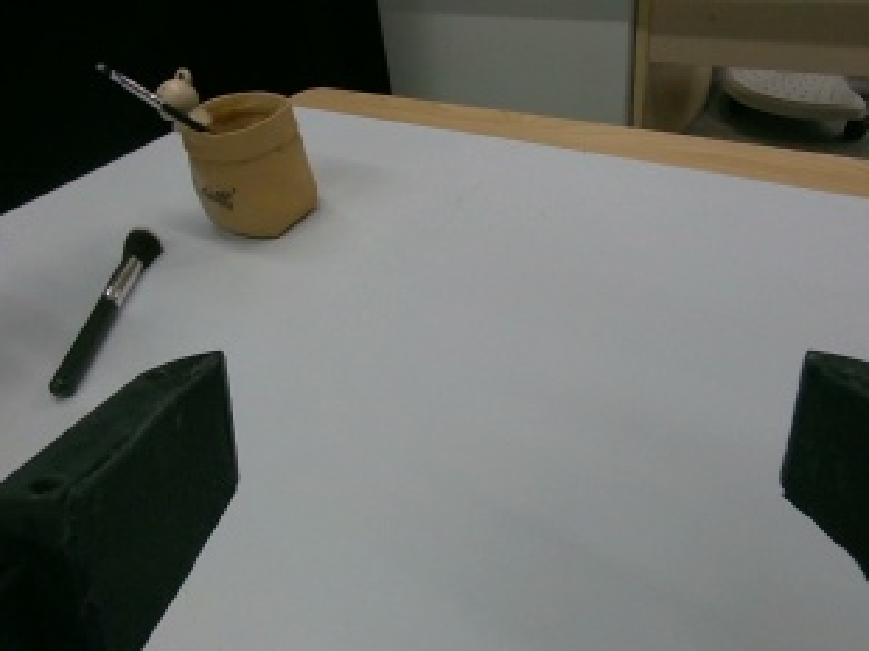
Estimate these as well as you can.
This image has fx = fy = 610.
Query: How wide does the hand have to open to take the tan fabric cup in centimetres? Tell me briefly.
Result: Something like 7.7cm.
